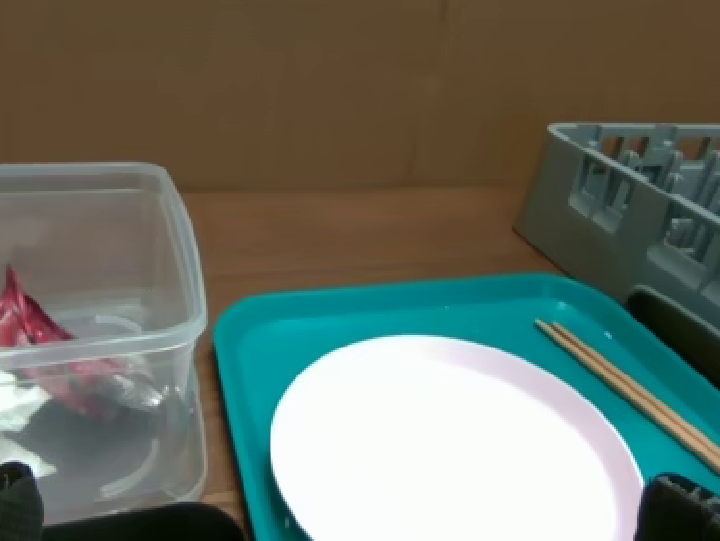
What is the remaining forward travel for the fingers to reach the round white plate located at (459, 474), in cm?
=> 17.3
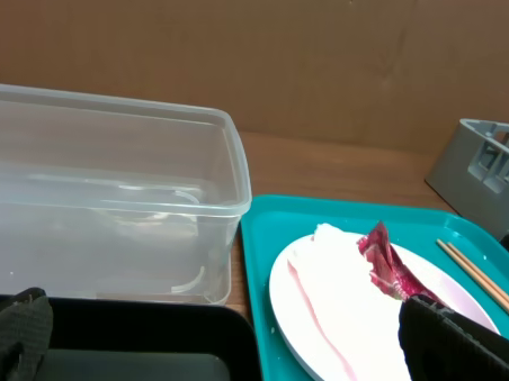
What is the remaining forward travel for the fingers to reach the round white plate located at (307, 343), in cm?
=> 12.0
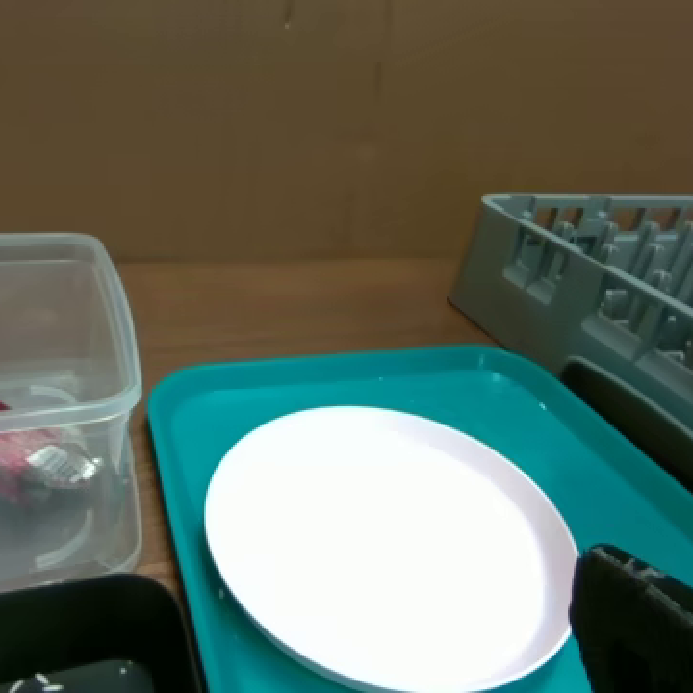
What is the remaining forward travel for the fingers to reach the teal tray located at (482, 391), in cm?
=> 33.5
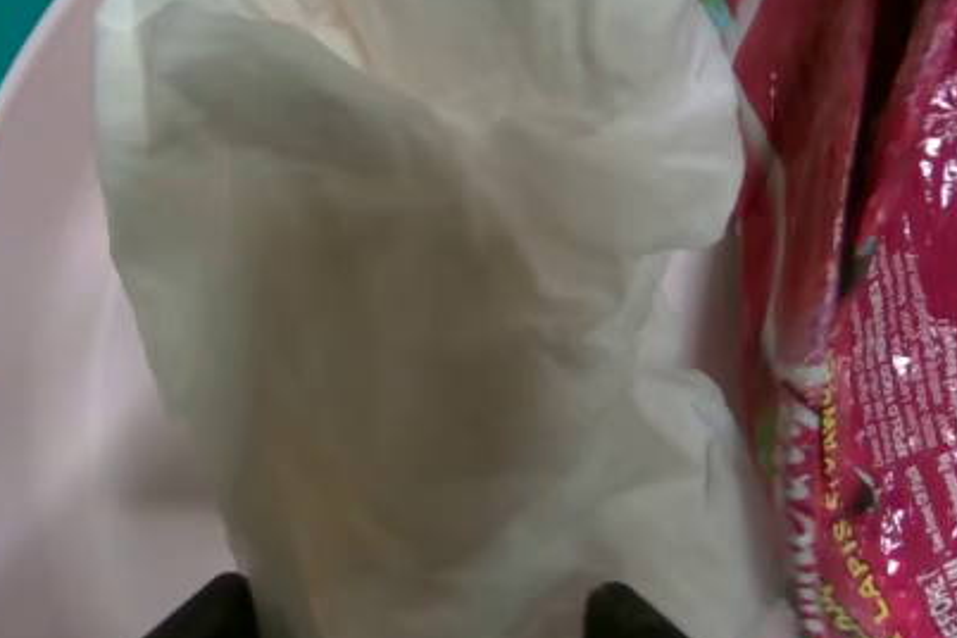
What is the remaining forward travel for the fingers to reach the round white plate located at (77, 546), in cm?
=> 1.7
